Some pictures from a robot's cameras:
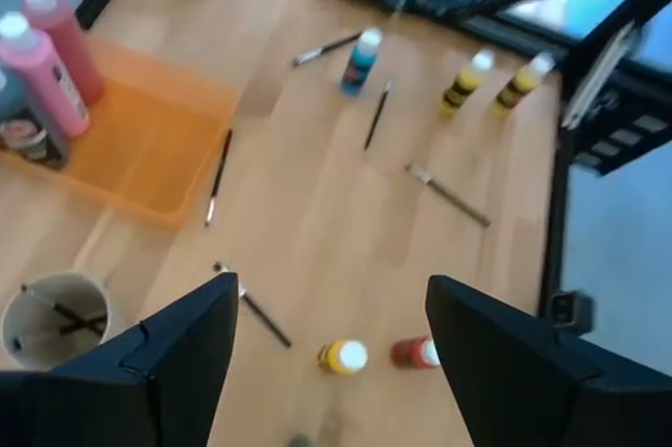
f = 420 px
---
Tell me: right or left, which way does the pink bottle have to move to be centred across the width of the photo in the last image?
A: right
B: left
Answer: A
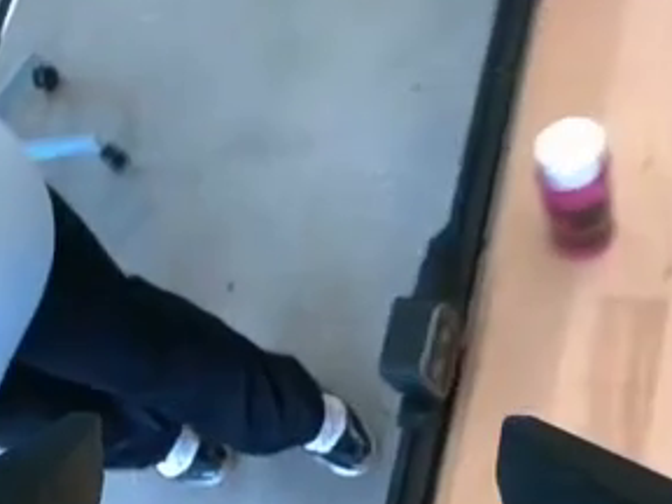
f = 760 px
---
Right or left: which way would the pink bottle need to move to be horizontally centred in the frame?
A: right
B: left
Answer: B
